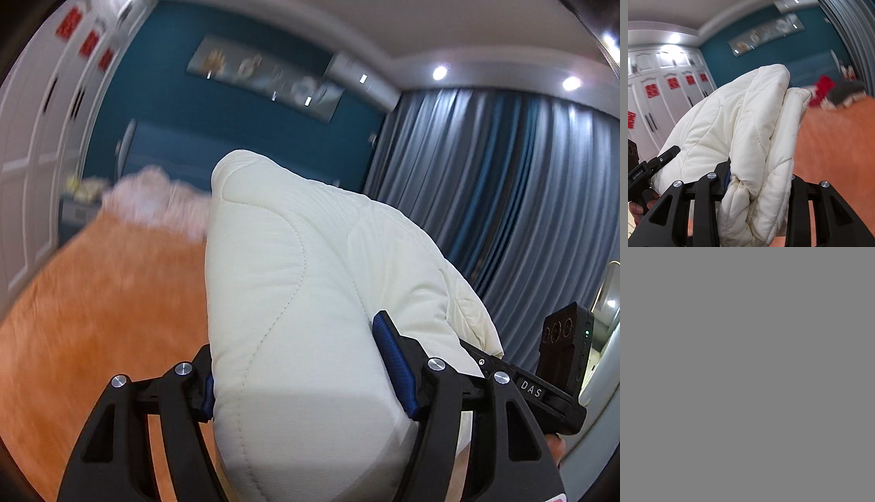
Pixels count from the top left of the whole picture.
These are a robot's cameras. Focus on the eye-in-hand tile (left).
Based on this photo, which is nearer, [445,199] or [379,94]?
[445,199]

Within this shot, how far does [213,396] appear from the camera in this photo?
65mm

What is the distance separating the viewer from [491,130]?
1233 millimetres

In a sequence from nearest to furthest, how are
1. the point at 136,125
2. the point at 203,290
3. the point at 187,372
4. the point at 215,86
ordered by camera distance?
the point at 187,372
the point at 203,290
the point at 136,125
the point at 215,86

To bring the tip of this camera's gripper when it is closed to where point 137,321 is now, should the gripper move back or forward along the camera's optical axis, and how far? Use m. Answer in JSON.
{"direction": "forward", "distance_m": 0.401}

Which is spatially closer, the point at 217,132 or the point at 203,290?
the point at 203,290

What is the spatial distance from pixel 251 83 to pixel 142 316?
1.930 m

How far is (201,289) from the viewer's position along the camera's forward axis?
0.836 m

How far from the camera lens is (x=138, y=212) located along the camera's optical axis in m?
1.115

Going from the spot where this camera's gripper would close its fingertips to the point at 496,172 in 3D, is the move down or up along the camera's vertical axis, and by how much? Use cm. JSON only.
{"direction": "up", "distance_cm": 65.4}

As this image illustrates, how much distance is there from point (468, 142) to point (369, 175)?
1146 millimetres

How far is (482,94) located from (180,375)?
237.2 centimetres

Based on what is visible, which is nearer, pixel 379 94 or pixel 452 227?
pixel 452 227

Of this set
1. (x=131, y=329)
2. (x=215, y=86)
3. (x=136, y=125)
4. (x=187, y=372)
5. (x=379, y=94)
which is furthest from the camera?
(x=379, y=94)

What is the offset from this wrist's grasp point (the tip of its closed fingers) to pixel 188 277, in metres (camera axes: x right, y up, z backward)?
(-0.489, -0.031, -0.747)

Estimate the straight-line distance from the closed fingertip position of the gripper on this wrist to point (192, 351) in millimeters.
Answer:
553

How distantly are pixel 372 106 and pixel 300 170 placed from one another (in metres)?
1.141

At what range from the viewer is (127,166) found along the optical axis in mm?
1276

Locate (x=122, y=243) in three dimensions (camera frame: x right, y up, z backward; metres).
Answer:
(-0.872, 0.078, -0.856)

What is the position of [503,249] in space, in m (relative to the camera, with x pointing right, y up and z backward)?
(1.231, 0.073, -1.177)

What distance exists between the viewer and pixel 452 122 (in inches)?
60.04

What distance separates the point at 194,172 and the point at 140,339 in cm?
145.1

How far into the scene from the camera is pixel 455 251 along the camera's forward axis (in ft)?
4.877

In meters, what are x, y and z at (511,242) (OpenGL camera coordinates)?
(1.266, 0.112, -1.129)

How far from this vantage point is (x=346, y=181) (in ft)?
7.606

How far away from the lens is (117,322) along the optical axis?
0.484 m

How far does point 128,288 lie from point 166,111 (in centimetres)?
151.5
